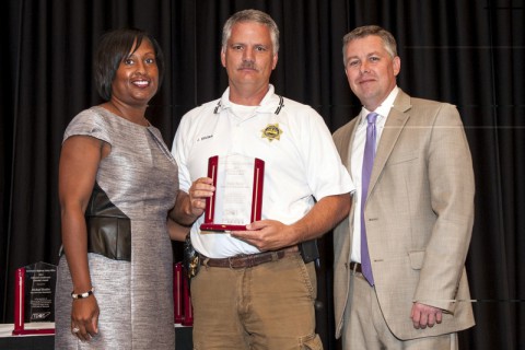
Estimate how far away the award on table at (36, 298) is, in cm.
313.9
